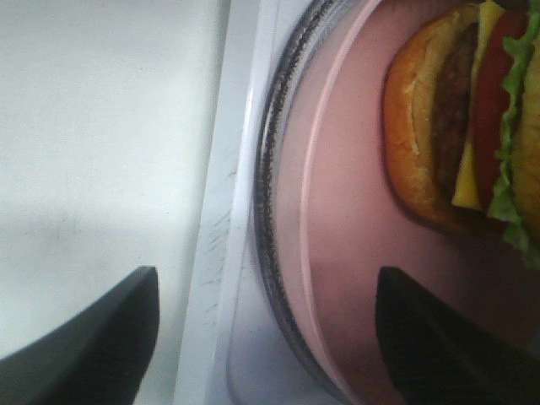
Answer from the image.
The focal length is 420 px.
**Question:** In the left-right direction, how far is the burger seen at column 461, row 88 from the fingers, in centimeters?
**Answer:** For the burger seen at column 461, row 88: 7.4 cm right.

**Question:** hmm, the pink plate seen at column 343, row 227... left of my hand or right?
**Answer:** The answer is right.

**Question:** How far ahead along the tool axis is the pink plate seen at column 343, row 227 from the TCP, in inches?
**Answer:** That'd be 2.6 in.

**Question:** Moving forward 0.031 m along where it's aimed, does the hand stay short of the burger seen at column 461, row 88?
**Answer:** Yes

